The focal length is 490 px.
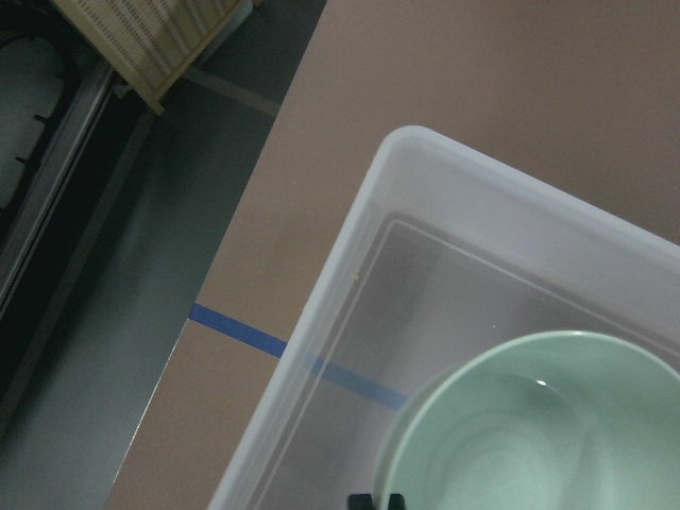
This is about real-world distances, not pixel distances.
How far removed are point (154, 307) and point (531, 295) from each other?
947 millimetres

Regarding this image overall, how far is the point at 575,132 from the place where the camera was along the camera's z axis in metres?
0.301

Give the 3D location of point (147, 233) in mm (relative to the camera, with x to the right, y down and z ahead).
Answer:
(-430, -55, 1100)

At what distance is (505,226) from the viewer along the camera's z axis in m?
0.251

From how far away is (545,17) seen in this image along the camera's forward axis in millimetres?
310

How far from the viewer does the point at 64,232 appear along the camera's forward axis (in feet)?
3.548

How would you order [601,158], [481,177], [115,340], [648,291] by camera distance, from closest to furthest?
[481,177]
[648,291]
[601,158]
[115,340]

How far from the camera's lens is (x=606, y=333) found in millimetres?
287

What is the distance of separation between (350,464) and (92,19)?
0.868 meters

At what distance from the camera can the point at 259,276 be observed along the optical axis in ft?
0.958

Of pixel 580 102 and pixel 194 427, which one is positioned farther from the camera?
pixel 580 102

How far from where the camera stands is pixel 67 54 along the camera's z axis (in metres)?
1.010

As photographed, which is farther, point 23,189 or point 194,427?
point 23,189

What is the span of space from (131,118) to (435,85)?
99.0 cm

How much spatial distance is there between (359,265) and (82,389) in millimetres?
990

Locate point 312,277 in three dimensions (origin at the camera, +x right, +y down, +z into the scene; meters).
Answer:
(-0.016, 0.012, 0.292)

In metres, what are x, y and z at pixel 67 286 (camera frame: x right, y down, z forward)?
(-0.600, 0.062, 1.086)

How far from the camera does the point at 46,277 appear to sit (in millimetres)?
1082

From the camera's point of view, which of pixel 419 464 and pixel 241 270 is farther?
pixel 241 270

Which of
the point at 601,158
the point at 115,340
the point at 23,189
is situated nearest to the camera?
the point at 601,158

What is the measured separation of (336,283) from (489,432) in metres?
0.097

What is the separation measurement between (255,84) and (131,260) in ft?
1.614

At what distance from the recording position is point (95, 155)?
1.069m
